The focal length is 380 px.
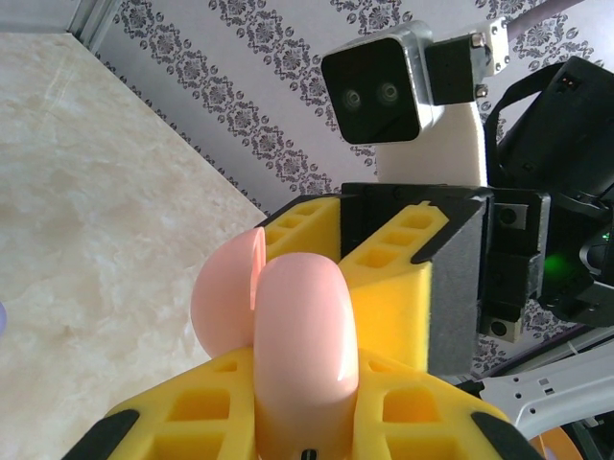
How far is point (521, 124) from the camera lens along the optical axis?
196mm

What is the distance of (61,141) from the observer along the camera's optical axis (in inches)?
17.32

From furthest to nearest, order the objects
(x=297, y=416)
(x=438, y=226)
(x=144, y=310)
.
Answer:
1. (x=144, y=310)
2. (x=438, y=226)
3. (x=297, y=416)

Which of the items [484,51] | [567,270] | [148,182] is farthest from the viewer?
[148,182]

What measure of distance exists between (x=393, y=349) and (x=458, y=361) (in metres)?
0.03

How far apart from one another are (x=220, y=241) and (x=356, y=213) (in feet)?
1.26

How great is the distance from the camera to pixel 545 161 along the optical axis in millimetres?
184

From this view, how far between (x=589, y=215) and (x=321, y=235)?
148 millimetres

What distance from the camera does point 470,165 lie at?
0.515 ft

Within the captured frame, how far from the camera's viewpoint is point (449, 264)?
110 mm

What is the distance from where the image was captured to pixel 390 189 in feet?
0.54

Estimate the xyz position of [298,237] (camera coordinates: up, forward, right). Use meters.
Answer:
(-0.002, 0.144, -0.001)

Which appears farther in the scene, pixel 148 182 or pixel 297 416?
pixel 148 182

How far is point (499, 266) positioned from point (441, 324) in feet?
0.16

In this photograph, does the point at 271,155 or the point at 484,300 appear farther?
the point at 271,155

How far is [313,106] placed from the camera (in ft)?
2.07

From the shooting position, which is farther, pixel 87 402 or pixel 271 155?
pixel 271 155

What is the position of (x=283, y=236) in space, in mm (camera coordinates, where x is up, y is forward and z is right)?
(-1, 145, -7)

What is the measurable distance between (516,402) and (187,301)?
0.37 metres

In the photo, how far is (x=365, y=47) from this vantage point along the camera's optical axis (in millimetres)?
142

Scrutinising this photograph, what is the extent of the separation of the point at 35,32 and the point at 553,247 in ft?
2.34

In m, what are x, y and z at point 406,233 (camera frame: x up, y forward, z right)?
(0.000, 0.120, 0.034)

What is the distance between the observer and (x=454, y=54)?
0.14 meters
